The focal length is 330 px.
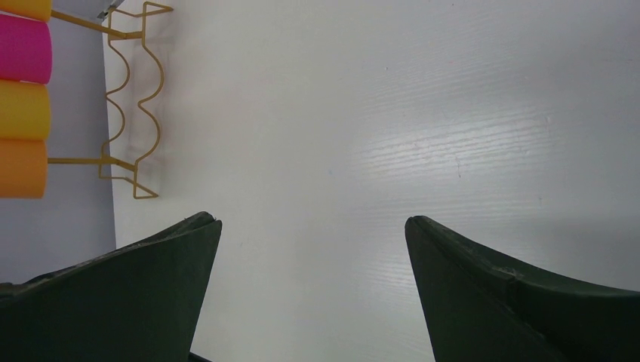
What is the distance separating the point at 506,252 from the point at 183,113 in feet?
1.683

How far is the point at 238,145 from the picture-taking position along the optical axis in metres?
0.473

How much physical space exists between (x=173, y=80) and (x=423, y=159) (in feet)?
1.546

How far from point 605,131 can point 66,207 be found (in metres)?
0.928

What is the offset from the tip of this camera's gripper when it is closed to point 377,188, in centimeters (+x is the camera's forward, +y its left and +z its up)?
(18.8, -6.5, 0.9)

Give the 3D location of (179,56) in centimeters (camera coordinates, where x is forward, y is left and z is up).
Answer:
(56.0, 23.9, 21.3)

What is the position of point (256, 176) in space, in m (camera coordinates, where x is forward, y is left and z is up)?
(0.451, 0.085, 0.004)

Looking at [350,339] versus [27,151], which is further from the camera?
[27,151]

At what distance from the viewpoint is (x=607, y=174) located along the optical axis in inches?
8.92

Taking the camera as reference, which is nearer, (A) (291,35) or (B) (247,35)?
(A) (291,35)

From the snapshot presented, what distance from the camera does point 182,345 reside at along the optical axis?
0.110 metres

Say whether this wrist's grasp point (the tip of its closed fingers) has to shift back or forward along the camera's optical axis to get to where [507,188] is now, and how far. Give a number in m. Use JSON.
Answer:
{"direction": "forward", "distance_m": 0.115}

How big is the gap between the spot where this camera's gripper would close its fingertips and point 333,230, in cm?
22.8

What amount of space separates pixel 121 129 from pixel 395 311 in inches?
26.90

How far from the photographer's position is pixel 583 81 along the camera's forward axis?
233 mm

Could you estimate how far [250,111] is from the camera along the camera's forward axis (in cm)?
45.3

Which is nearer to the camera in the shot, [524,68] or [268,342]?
[524,68]

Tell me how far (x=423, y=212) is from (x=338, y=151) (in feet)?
0.375

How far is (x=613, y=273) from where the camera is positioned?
22.7 cm

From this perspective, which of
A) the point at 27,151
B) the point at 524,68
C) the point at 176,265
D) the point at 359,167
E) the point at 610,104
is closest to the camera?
the point at 176,265

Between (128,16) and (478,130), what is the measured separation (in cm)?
71.7

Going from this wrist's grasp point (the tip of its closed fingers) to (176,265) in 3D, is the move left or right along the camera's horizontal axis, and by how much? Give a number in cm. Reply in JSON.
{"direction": "left", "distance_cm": 4.3}

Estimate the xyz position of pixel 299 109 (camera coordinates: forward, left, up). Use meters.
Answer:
(0.399, 0.022, 0.086)

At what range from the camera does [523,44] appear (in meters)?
0.254

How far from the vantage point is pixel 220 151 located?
49.8cm

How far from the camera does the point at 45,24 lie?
435mm

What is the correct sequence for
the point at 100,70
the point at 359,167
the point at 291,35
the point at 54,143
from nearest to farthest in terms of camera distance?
1. the point at 359,167
2. the point at 291,35
3. the point at 54,143
4. the point at 100,70
